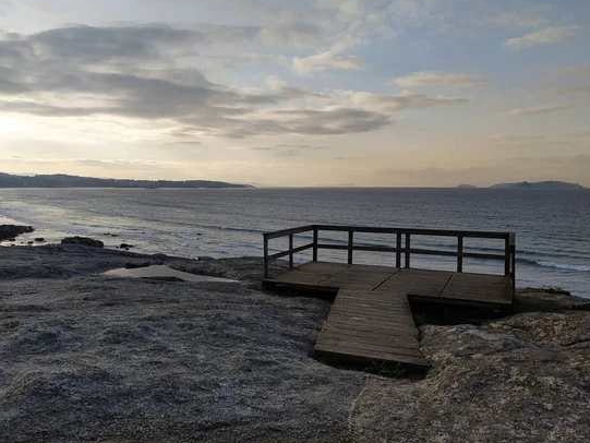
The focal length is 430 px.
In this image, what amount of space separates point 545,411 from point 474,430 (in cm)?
79

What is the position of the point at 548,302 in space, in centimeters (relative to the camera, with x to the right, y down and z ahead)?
(566, 182, 979)

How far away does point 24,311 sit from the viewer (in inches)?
306

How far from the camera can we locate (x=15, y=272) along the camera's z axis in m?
12.5

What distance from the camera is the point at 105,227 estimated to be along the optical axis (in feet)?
174

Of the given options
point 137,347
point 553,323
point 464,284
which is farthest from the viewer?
point 464,284

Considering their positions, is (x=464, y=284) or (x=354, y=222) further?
(x=354, y=222)

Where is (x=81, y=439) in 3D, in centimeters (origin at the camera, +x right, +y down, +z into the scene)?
(-192, 195, 391)

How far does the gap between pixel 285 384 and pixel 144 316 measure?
3.35 metres

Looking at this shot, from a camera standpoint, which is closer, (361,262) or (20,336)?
(20,336)

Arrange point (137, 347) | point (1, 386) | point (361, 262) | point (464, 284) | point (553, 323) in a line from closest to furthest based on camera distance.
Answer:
point (1, 386) → point (137, 347) → point (553, 323) → point (464, 284) → point (361, 262)

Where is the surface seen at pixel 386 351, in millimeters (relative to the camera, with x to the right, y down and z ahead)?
(1356, 1931, 6478)

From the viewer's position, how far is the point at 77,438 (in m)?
3.92

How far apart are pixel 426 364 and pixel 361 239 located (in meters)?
40.6

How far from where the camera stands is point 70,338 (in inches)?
249

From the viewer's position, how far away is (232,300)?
9.38 metres

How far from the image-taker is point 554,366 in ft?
17.1

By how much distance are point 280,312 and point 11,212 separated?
8283cm

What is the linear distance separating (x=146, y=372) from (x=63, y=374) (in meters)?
0.90

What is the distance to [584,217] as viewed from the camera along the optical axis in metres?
67.9

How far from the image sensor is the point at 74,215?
235ft

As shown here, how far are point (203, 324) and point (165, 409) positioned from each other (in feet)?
9.14

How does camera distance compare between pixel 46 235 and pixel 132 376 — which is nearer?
pixel 132 376
